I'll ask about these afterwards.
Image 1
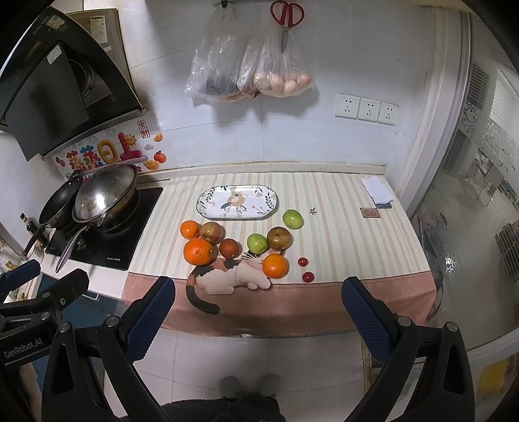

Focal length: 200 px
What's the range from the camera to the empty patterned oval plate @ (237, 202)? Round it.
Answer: 28 inches
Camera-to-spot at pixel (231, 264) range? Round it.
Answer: 22 inches
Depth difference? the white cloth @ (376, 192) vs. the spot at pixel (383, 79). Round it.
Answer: 8 inches
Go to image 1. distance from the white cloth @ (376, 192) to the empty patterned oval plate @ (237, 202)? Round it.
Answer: 21 inches
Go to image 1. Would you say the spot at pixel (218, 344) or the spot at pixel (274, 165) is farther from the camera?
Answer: the spot at pixel (218, 344)
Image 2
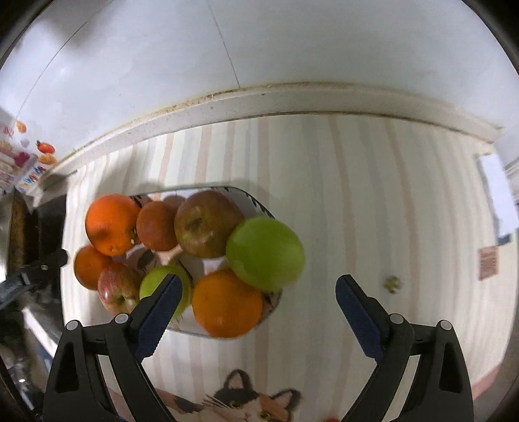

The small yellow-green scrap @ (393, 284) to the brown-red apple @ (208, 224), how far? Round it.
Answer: 8 inches
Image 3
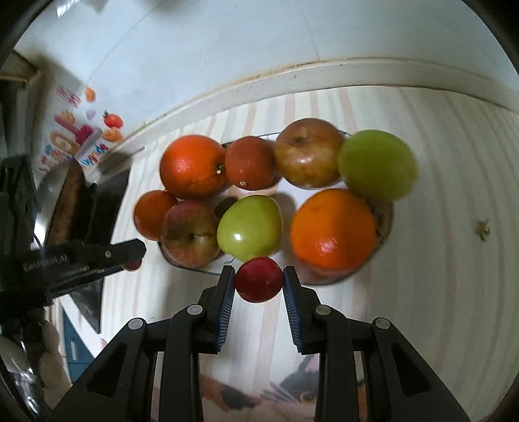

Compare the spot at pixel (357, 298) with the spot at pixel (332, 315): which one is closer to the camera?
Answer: the spot at pixel (332, 315)
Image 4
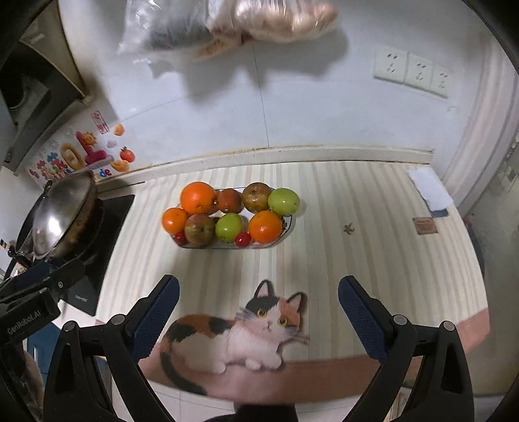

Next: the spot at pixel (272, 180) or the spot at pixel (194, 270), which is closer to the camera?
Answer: the spot at pixel (194, 270)
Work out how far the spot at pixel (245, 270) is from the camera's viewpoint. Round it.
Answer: 15 inches
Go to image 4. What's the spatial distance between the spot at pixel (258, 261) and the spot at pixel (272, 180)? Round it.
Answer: 9 inches
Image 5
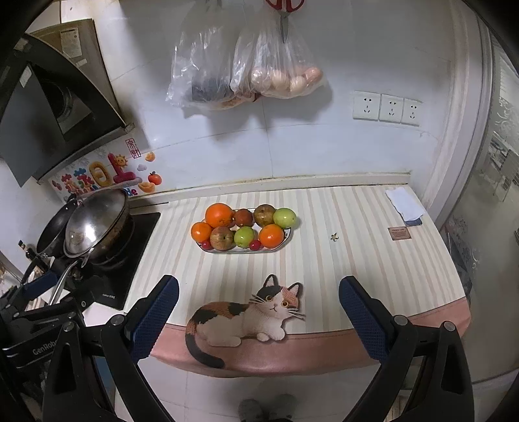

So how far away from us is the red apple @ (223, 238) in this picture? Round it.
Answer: 20 inches
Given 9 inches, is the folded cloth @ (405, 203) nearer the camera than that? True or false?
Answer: false
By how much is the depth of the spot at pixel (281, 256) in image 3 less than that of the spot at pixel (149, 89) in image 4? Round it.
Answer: 7 inches
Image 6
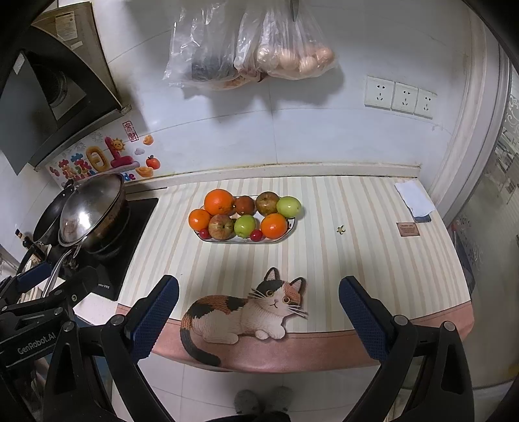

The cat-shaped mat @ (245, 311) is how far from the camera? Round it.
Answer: 16 inches
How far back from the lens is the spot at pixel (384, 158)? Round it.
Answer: 22 inches
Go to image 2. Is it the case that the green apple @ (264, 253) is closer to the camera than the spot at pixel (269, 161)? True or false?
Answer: true
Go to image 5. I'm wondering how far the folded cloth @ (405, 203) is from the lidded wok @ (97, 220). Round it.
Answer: 39 inches
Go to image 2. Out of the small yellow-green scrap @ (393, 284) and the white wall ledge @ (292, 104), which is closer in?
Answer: the small yellow-green scrap
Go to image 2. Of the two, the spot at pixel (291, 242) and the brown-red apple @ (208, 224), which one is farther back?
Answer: the brown-red apple @ (208, 224)
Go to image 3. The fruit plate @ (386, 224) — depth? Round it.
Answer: 5 inches
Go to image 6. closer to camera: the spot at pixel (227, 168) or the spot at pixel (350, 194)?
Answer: the spot at pixel (350, 194)
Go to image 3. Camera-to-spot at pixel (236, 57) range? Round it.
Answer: 9 inches
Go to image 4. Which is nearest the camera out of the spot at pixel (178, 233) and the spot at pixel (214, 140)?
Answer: the spot at pixel (178, 233)
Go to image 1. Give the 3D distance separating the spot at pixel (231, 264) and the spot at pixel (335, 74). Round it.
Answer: 27 inches
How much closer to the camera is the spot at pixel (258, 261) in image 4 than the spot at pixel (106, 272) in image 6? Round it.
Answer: 4 inches
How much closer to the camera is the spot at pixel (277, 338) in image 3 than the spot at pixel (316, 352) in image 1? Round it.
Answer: 32 inches
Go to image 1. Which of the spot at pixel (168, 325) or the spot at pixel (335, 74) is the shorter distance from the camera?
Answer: the spot at pixel (335, 74)
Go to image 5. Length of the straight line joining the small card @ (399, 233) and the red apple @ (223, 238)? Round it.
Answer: 20 inches
